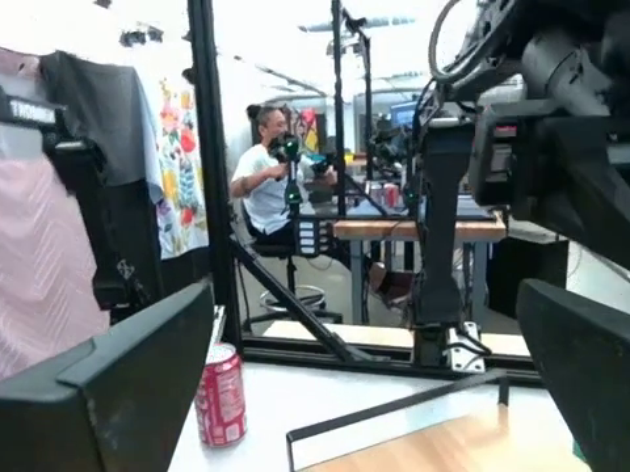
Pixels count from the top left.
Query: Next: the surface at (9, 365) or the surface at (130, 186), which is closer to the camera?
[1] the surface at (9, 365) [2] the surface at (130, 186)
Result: 1
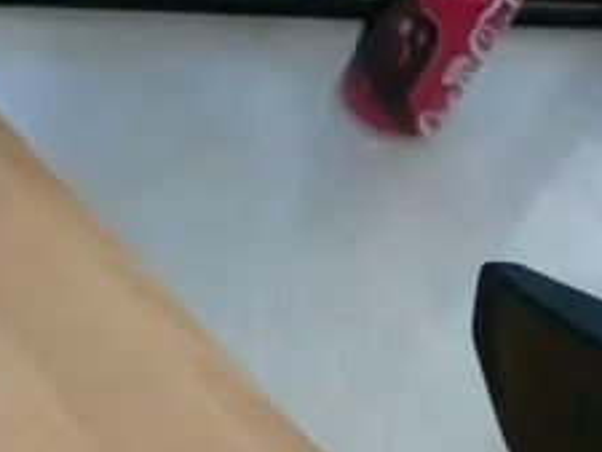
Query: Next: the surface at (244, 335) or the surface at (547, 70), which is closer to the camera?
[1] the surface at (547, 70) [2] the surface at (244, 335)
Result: 2
